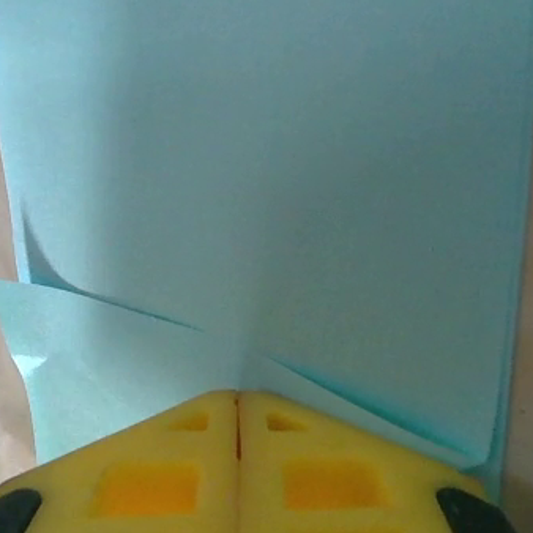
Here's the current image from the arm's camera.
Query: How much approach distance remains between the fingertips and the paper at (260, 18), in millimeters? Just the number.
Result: 7
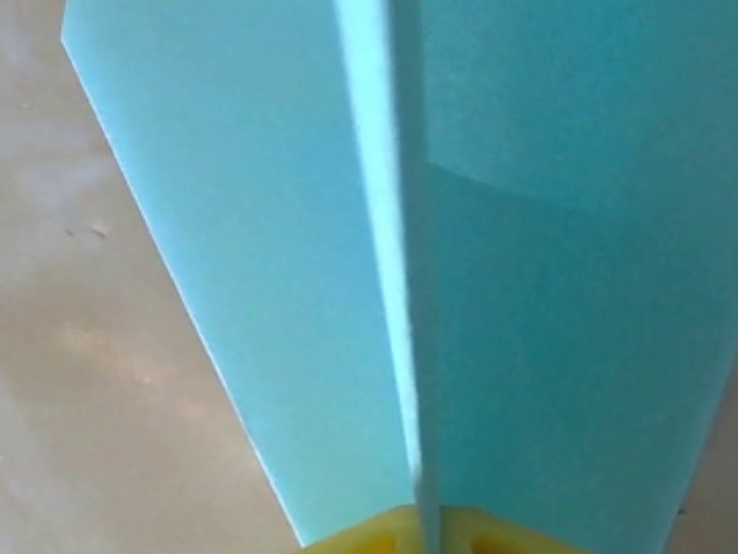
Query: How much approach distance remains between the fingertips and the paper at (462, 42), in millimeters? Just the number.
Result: 30
